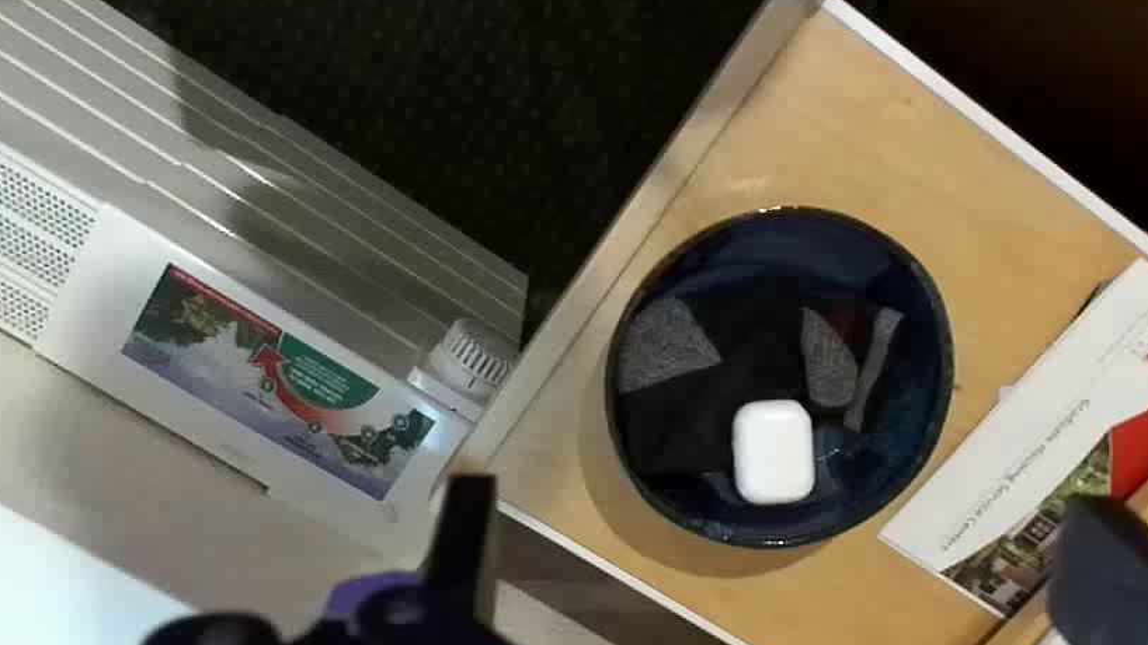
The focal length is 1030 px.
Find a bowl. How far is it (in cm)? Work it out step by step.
Pixel: (793, 247)
Endpoints: (606, 379), (950, 379)
Size in pixels = 950 - 606 = 344 px
Physical size ≈ 19.5 cm
Depth = focal length * physical size / size in pixels = 1030 * 19.5 / 344 = 58.4 cm
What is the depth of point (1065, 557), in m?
0.16
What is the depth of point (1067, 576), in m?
0.16
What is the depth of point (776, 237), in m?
0.57
